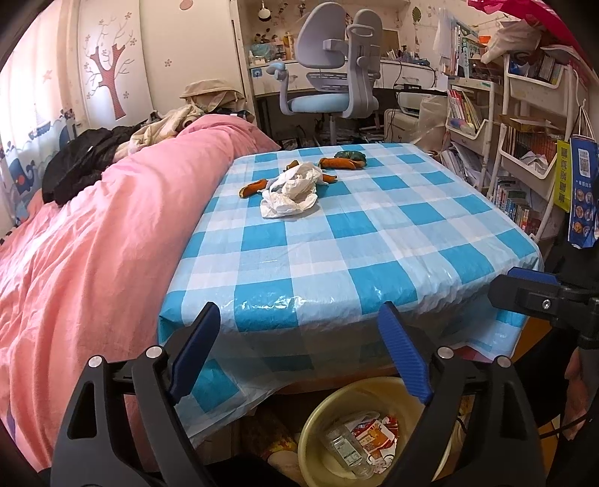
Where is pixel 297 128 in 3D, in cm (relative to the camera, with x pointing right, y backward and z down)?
(-0.7, -179.7, -98.1)

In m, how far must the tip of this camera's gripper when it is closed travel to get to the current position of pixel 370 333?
0.126

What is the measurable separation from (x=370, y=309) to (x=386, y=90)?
1.664 m

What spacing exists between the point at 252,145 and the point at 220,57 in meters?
0.825

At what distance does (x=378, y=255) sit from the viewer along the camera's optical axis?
0.812ft

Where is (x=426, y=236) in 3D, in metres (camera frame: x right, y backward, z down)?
(0.165, -0.264, -0.010)

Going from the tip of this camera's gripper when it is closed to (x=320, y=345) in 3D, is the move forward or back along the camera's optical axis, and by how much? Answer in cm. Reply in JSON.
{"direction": "forward", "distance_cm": 9.2}

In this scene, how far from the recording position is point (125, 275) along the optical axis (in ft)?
0.672

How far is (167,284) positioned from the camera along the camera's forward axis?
0.242 metres

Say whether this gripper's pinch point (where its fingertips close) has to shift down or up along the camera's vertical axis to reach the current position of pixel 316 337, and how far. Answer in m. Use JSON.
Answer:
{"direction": "down", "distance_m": 0.057}

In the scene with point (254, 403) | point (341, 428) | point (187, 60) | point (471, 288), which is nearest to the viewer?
point (471, 288)

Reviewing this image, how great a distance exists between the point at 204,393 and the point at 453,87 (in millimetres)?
1429

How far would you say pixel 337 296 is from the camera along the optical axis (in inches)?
8.18

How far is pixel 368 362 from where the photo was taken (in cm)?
26.0

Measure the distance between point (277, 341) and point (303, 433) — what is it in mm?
169

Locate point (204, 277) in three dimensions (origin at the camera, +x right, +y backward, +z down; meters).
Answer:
(-0.105, -0.245, 0.038)

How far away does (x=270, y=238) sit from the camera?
0.967 feet

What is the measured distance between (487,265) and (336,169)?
353 millimetres

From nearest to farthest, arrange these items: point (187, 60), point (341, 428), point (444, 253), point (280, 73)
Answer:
point (444, 253), point (341, 428), point (280, 73), point (187, 60)

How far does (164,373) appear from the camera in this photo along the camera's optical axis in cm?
6.5

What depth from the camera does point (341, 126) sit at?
1.738 meters

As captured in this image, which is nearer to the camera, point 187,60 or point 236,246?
point 236,246

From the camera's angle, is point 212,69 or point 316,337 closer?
point 316,337

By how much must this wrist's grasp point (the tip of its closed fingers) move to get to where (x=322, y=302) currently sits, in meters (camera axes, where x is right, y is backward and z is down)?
(0.022, -0.075, 0.019)

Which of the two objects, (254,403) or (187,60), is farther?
(187,60)

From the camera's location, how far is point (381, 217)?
1.014 feet

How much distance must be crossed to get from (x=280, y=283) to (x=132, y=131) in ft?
3.831
